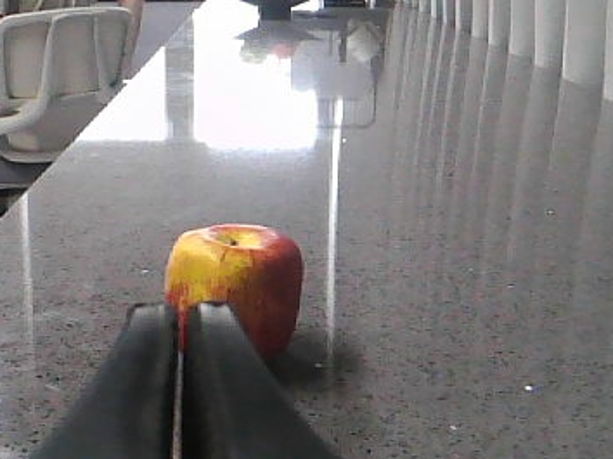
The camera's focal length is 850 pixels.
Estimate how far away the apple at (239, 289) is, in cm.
41.6
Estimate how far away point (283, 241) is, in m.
0.426
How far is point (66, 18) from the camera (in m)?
2.265
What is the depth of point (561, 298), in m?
0.509
